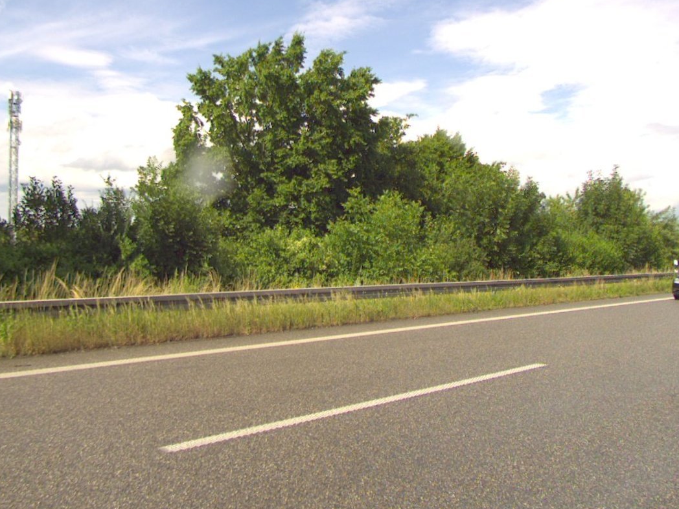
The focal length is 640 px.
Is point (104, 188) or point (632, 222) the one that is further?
point (632, 222)

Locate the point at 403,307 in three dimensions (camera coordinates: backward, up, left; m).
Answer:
(-15.77, -1.22, -1.51)

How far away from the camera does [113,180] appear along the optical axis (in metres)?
16.2

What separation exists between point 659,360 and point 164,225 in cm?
1013

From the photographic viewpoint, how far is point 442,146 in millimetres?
35404

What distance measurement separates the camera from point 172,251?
49.1 ft

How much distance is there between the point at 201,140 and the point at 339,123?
611cm

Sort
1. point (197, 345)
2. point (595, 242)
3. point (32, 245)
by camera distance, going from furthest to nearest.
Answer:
point (595, 242), point (32, 245), point (197, 345)

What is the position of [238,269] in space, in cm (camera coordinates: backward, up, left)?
(-1678, -39, 266)

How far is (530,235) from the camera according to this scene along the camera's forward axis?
90.6 feet

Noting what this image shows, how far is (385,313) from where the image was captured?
15.0 meters

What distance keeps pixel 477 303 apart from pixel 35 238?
38.6ft

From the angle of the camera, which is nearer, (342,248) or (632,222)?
(342,248)

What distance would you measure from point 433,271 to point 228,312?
10196 millimetres

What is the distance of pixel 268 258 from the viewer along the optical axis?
18.0 metres

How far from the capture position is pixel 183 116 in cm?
2478

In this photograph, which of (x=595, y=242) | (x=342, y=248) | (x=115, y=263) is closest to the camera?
(x=115, y=263)

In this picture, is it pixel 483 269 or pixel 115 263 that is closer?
pixel 115 263

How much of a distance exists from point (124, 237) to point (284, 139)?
13.1m

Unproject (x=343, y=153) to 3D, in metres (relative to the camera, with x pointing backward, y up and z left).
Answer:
(-24.82, 3.71, -0.09)

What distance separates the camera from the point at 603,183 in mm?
35044

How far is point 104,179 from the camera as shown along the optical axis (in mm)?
16089

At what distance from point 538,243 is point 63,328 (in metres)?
22.2
